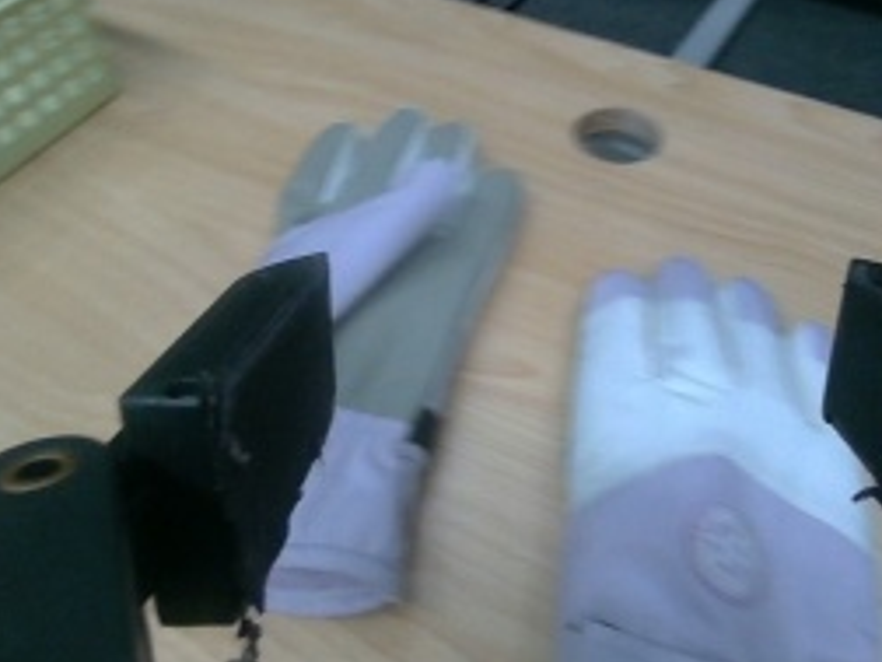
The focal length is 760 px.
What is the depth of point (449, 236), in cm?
34.6
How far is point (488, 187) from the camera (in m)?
0.37
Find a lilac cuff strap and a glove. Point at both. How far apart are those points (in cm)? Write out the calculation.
Lilac cuff strap: pixel (341, 565), depth ≈ 23.5 cm
Glove: pixel (397, 204), depth ≈ 31.8 cm
Difference in the image plane ≈ 12.0 cm
Depth difference = 31.8 − 23.5 = 8.3 cm
Total distance = √(difference in the image plane² + depth difference²) = √(12.0² + 8.3²) = 14.6 cm
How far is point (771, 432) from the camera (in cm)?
26.4
